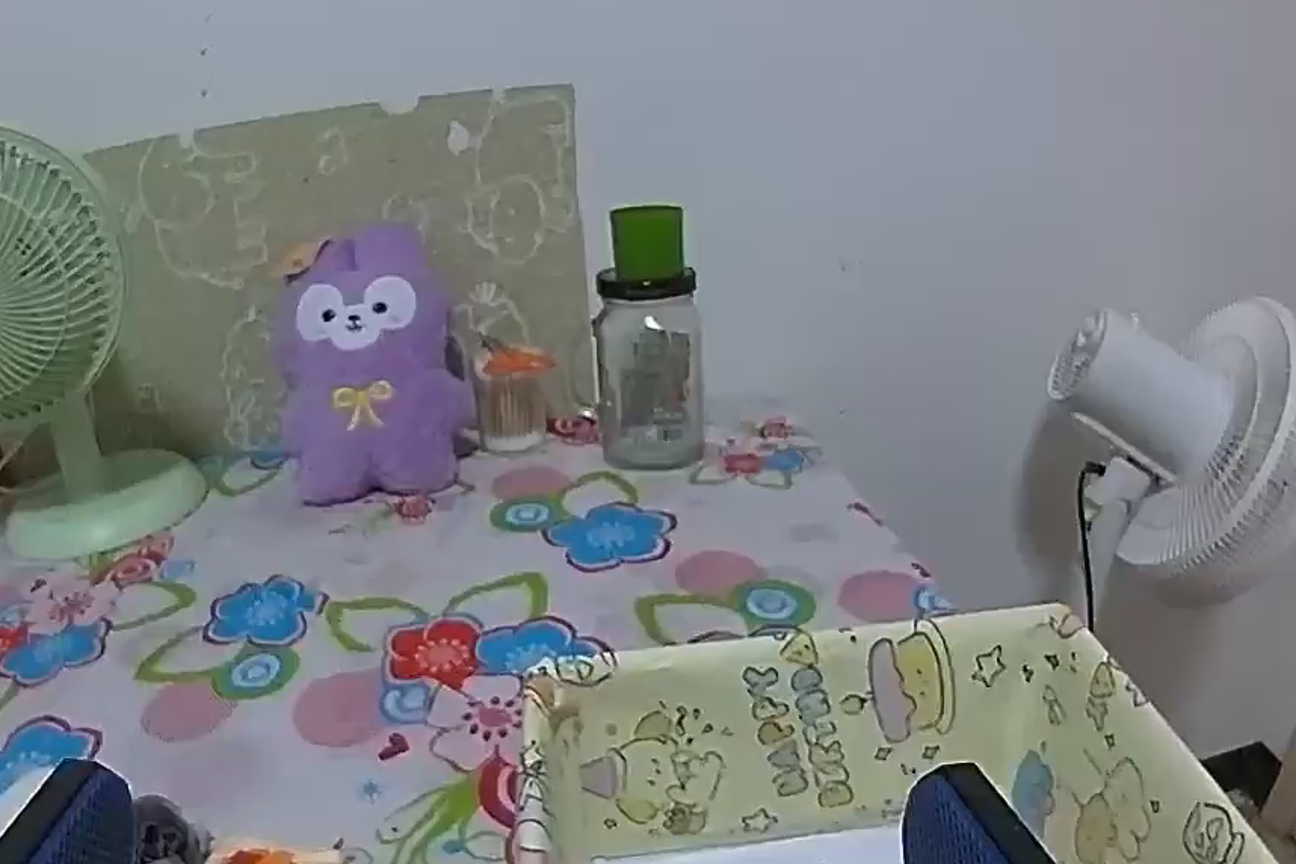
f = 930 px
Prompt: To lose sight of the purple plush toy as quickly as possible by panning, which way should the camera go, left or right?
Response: right

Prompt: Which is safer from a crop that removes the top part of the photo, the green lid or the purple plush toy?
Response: the purple plush toy

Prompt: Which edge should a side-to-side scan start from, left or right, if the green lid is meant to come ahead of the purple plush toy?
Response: right

